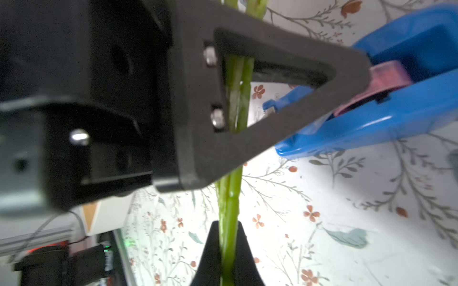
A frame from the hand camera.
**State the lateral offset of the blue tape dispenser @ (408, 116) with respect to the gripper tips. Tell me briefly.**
Laterally, the blue tape dispenser @ (408, 116) lies away from the gripper tips by 92 millimeters right.

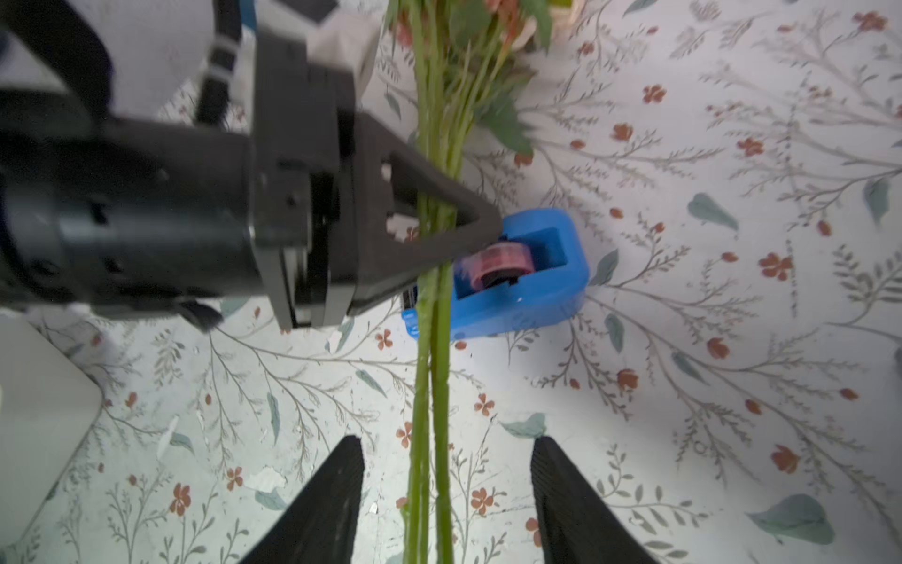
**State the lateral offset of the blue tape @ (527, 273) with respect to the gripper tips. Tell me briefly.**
Laterally, the blue tape @ (527, 273) lies away from the gripper tips by 43 millimeters right.

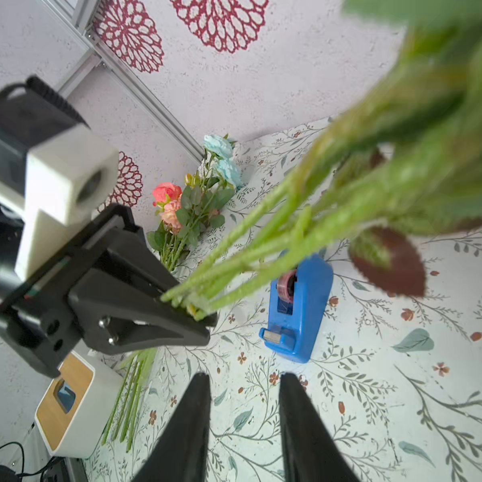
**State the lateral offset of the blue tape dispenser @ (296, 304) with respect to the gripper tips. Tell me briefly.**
Laterally, the blue tape dispenser @ (296, 304) lies away from the gripper tips by 55 millimeters right.

